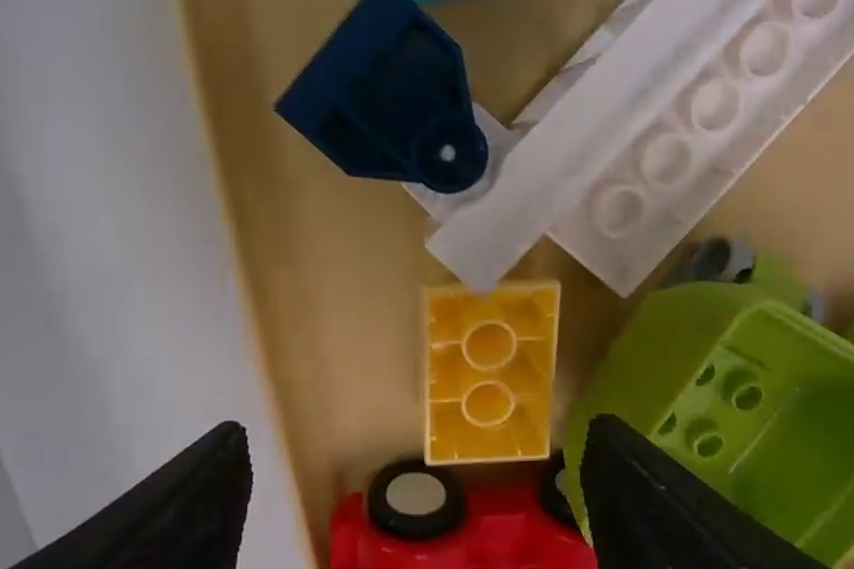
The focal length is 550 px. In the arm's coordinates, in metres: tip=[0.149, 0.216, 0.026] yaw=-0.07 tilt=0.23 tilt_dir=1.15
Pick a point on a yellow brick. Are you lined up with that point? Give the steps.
Yellow brick: at (489, 373)
Going straight down, the gripper lands at: (400, 319)
Offset right in the image ≈ 0.022 m
Offset up in the image ≈ -0.008 m
Image right, in the arm's axes = (cos(yaw), sin(yaw)) = (cos(-0.07), sin(-0.07)) = (0.998, -0.070)
Image up, in the arm's axes = (-sin(yaw), cos(yaw)) = (0.070, 0.998)
Move = offset right · image right + offset up · image up = 0.022 · (0.998, -0.070) + (-0.008) · (0.070, 0.998) = (0.021, -0.010) m
Target = tip + move = (0.149, 0.216) + (0.021, -0.010) = (0.170, 0.206) m
Distance to move = √(0.021² + (-0.010)²) = 0.023 m
Lined up (within 0.02 m)? 0.023 ≥ 0.02, so no
